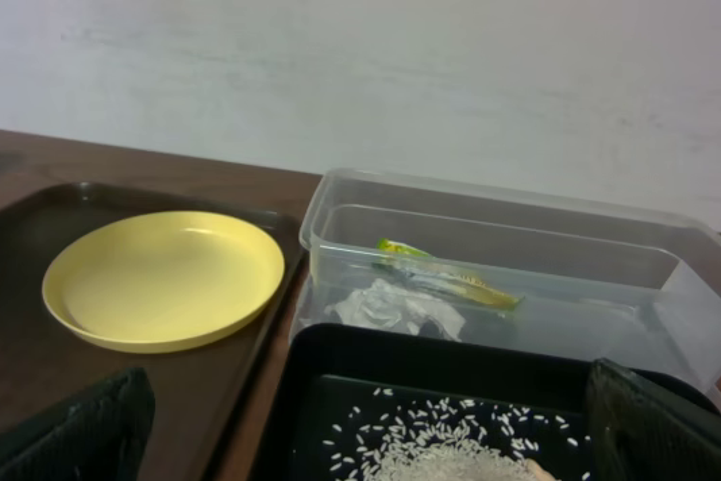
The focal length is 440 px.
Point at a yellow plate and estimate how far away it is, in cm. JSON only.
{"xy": [164, 281], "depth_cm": 37.6}
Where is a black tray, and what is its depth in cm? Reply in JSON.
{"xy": [14, 364], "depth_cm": 29.0}
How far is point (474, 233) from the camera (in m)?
0.386
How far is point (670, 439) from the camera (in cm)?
6.6
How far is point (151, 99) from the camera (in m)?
0.585
